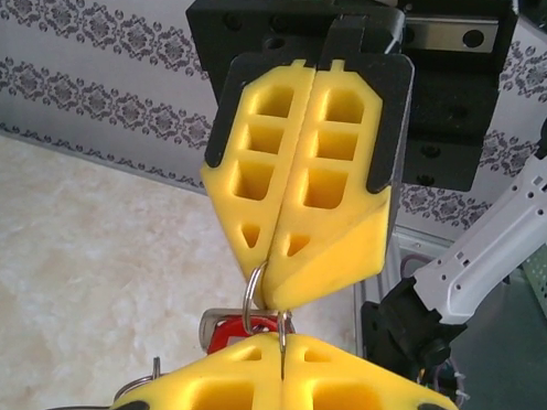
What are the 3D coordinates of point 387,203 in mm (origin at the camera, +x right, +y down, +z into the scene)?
(27, 0, 103)

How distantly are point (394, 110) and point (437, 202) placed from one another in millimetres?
727

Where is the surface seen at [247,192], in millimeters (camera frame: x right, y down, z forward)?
(-7, -4, 120)

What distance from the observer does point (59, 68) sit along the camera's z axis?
2.372 feet

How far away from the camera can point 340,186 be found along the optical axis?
0.360ft

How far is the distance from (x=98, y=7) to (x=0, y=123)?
32.1cm

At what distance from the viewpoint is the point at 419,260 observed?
769 millimetres

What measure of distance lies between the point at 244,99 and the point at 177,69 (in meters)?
0.625

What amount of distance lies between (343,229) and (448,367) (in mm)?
579

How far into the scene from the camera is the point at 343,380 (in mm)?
72

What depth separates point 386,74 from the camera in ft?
0.368

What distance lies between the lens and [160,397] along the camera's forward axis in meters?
0.067

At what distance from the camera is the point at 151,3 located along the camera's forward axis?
0.640 m

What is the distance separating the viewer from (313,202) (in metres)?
0.115

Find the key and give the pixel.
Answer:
(223, 328)

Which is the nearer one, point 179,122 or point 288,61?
point 288,61

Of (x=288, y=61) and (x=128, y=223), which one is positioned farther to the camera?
(x=128, y=223)

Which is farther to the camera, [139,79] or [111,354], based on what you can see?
[139,79]

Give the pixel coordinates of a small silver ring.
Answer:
(249, 299)
